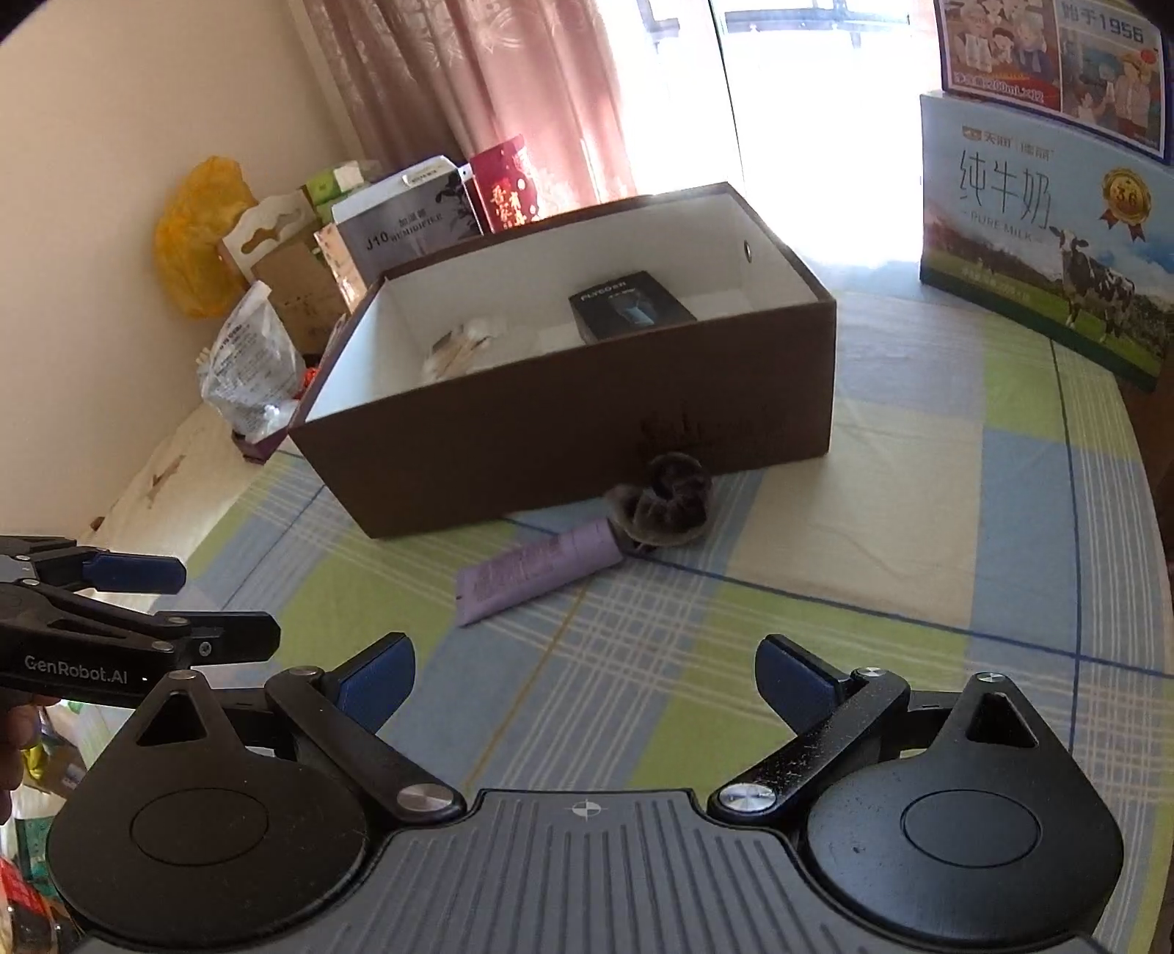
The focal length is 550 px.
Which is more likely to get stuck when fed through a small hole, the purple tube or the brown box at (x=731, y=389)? the brown box
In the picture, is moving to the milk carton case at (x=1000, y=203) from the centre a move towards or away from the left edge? away from
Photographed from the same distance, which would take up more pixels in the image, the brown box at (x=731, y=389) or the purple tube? the brown box
